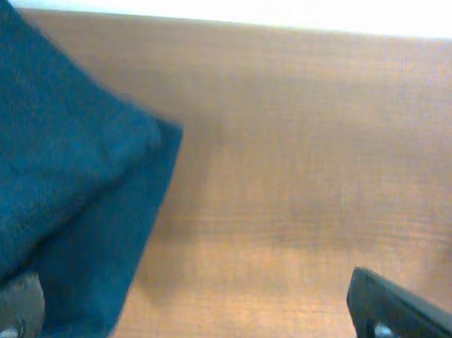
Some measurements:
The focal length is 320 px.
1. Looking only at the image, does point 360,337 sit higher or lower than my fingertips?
lower
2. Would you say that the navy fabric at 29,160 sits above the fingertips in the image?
yes
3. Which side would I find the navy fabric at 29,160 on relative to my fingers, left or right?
left
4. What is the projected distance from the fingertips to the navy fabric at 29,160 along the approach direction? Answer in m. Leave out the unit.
0.122
